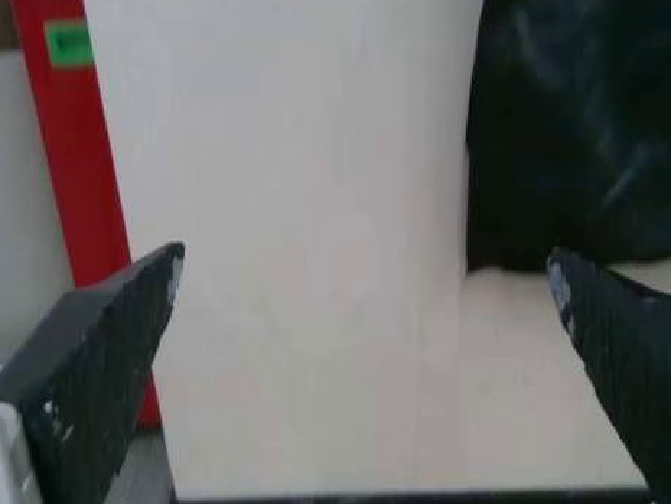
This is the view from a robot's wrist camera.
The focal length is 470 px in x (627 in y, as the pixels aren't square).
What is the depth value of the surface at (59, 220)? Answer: Depth: 764 millimetres.
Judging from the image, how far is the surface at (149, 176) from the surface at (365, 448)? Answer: It's about 370 millimetres.
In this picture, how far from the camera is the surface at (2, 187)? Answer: Estimated at 717 millimetres.
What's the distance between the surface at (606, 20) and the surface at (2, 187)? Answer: About 821 millimetres.
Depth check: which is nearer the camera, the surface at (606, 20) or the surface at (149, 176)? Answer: The surface at (606, 20).
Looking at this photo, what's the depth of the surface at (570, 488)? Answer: Close to 624 millimetres.
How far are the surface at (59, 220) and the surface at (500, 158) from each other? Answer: 690 millimetres or so.
